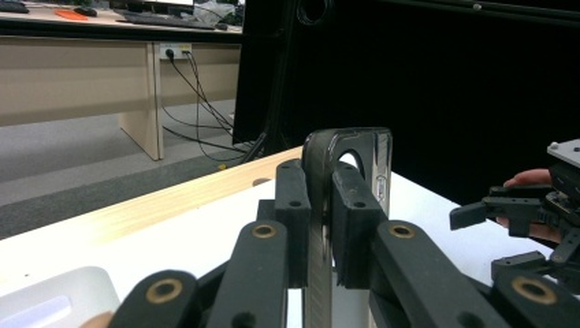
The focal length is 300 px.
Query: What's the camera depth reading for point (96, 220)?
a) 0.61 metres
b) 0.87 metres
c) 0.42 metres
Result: c) 0.42 metres
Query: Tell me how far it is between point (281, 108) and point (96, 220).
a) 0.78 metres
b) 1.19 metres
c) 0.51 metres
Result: b) 1.19 metres
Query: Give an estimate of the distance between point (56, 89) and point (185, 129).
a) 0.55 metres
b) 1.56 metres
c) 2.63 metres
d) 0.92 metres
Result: d) 0.92 metres
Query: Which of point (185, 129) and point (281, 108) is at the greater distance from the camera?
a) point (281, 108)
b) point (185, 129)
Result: b) point (185, 129)
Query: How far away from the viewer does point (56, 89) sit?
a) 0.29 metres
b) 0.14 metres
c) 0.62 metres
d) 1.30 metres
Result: d) 1.30 metres
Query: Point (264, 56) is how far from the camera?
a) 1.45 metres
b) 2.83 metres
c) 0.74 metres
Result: a) 1.45 metres
